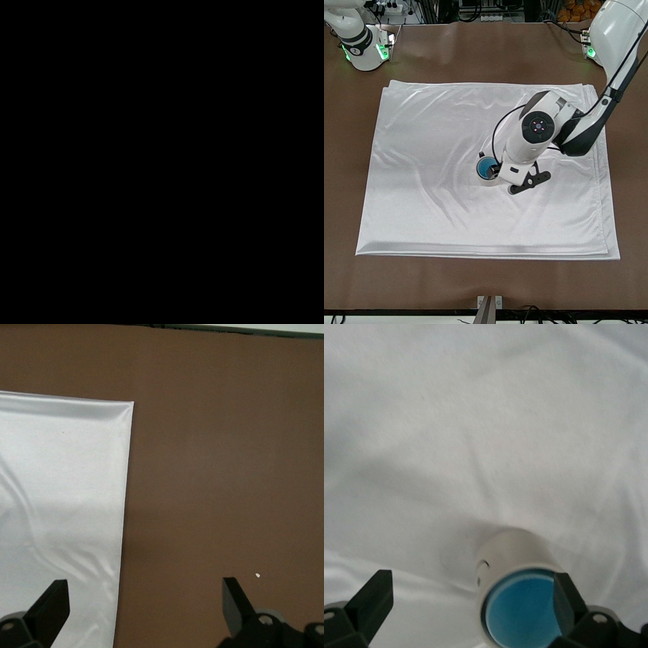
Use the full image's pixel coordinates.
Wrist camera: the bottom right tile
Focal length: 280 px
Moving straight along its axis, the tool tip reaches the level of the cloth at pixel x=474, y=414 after 11.8 cm.
